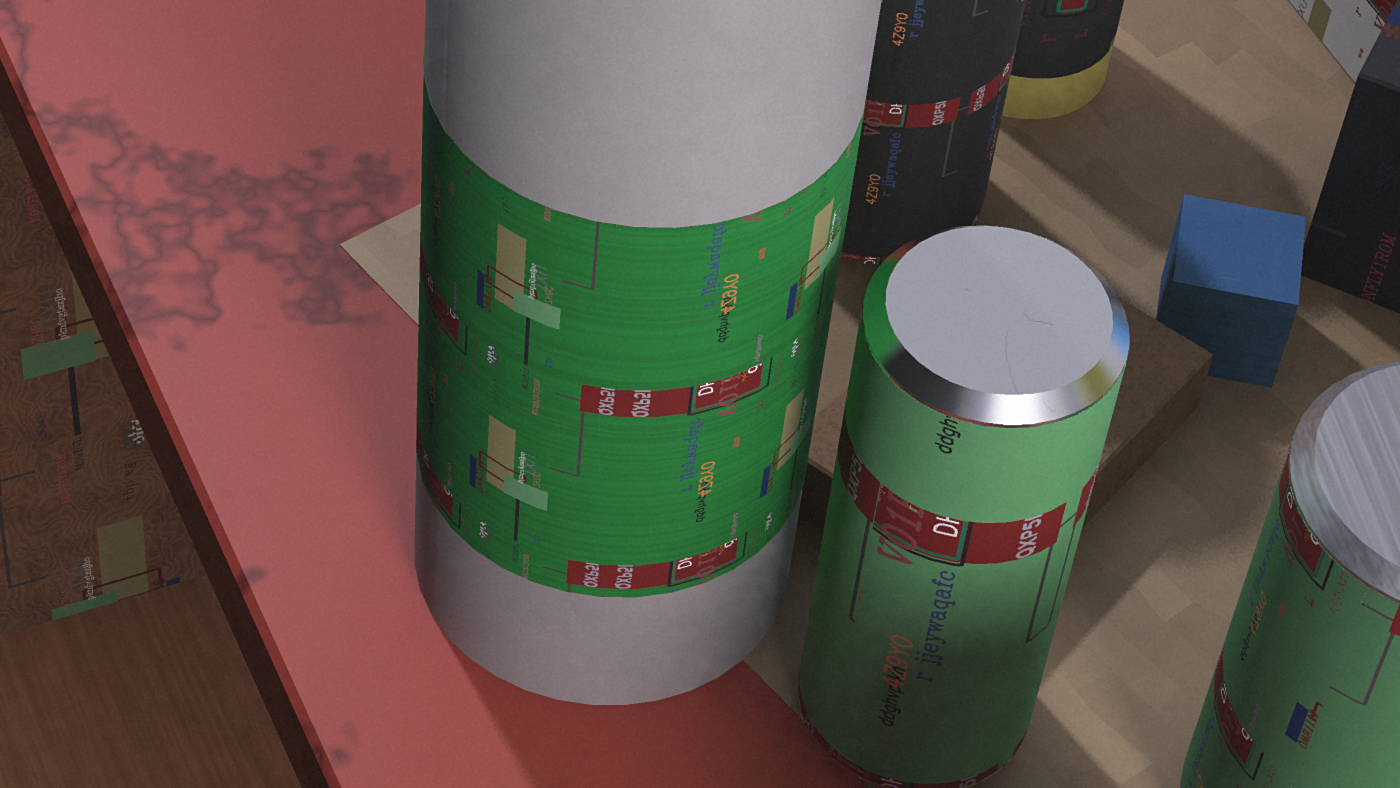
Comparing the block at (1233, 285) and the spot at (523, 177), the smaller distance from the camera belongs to the spot at (523, 177).
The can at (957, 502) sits 641 millimeters from the camera.
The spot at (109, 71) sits 853 millimeters from the camera.
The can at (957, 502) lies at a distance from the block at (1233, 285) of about 175 millimeters.
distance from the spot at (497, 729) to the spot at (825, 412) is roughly 110 millimeters
